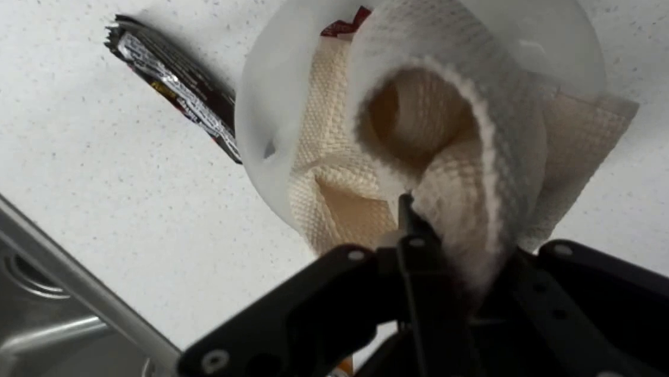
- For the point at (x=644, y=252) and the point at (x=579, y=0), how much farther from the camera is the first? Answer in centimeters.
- Approximately 13.8 cm
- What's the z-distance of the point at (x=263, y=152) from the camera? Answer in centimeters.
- Approximately 26.9 cm
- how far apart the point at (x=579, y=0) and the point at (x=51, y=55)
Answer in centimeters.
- Approximately 35.3 cm
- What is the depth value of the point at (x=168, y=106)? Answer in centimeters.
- Approximately 32.9 cm
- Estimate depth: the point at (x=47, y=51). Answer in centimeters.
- Approximately 30.4 cm
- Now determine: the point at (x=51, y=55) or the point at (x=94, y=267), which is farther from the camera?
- The point at (x=94, y=267)
